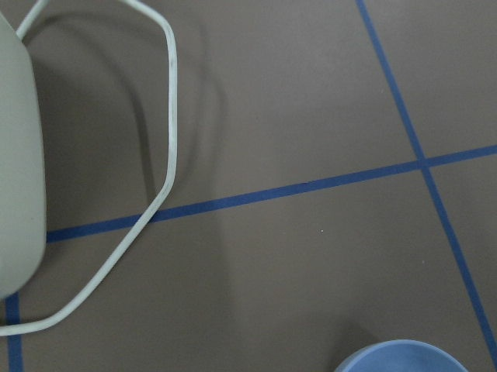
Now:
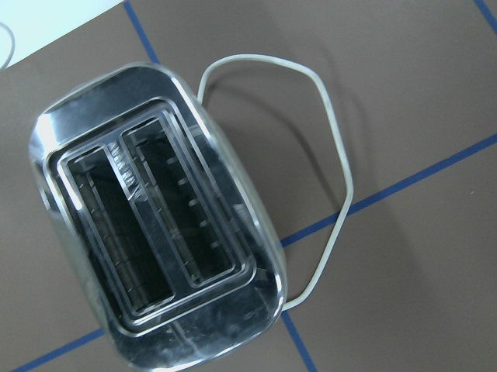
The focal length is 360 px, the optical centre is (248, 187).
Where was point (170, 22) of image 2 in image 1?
out of view
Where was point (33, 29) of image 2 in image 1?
out of view
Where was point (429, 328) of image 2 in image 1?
out of view
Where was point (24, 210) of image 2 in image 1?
out of view
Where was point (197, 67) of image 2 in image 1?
out of view
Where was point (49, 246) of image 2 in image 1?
out of view
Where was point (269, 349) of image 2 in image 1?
out of view
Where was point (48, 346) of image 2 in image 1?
out of view
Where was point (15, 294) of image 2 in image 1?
out of view
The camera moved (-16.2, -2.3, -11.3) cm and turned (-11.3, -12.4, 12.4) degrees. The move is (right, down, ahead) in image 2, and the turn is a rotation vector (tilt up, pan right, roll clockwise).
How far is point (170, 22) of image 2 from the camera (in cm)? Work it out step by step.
Match in image 1: out of view, so can't triangulate
Depth by eye ~ 49.6 cm
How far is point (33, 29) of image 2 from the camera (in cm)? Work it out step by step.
Match in image 1: out of view, so can't triangulate
Depth by eye ~ 52.0 cm
